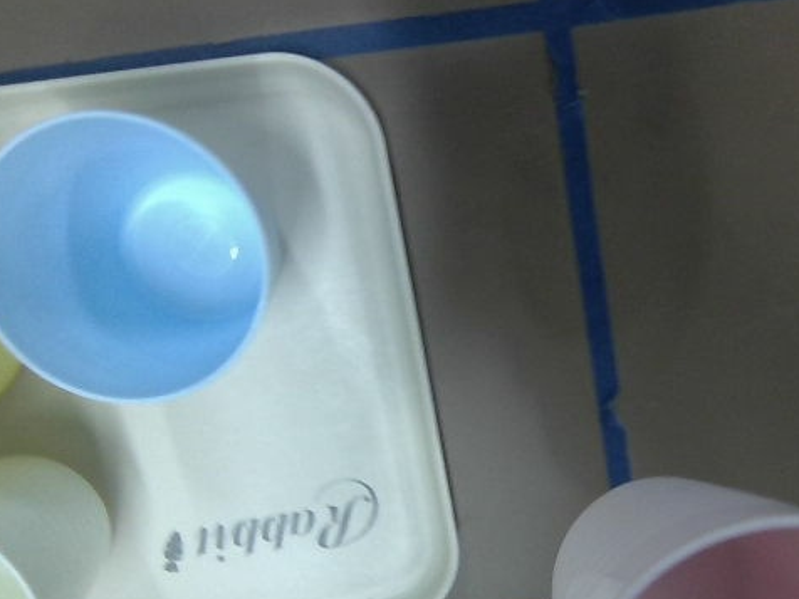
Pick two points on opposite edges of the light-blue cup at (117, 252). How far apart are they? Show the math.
True span ≈ 7.5 cm
Edges: (117, 113), (117, 400)
Span in the image = 400 - 113 = 287 px
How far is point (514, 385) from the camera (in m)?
0.311
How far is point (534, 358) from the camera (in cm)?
31.0
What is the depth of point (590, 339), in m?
0.311
